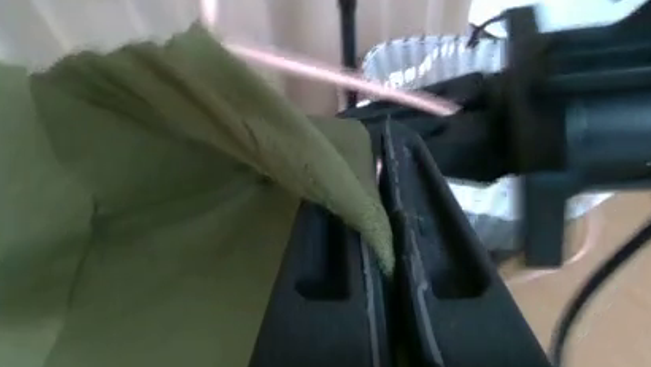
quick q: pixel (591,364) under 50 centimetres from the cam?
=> Nope
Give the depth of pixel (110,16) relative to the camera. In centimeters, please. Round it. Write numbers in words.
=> Seventy-three centimetres
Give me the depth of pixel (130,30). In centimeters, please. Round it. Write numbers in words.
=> Seventy-seven centimetres
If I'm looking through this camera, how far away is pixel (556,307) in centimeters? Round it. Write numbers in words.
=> One hundred twenty centimetres
